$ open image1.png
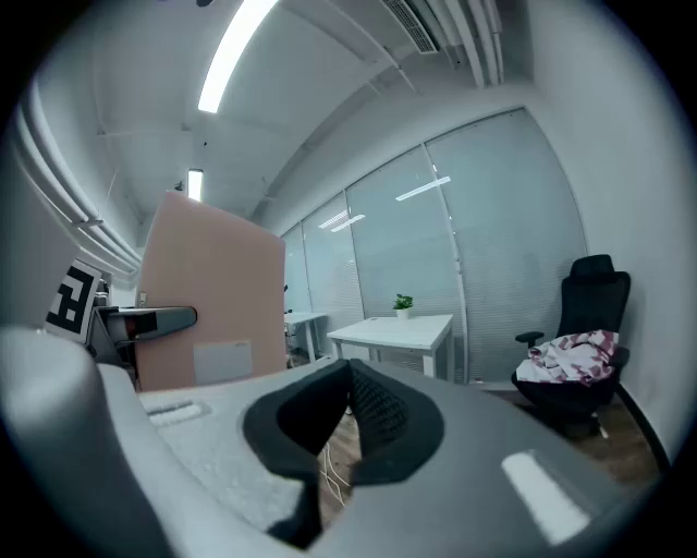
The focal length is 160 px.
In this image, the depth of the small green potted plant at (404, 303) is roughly 1.31 m.
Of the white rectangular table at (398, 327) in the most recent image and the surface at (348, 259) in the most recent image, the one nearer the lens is the white rectangular table at (398, 327) in the most recent image.
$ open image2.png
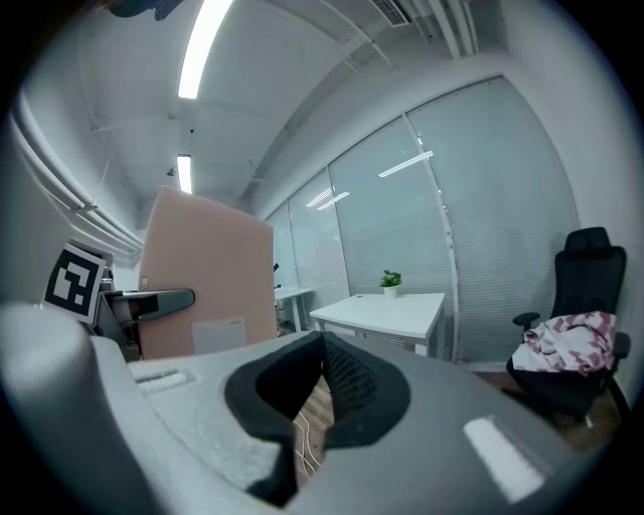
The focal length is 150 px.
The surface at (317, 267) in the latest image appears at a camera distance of 2.16 m.
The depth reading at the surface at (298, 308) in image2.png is 2.63 m.
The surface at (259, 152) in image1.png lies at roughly 2.13 m from the camera.
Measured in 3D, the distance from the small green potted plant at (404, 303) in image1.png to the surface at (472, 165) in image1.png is 1.35 m.
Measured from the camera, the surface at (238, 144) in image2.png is 2.18 m away.
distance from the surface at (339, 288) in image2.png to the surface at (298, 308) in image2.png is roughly 1.14 m
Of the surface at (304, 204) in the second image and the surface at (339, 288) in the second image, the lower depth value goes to the surface at (339, 288) in the second image.
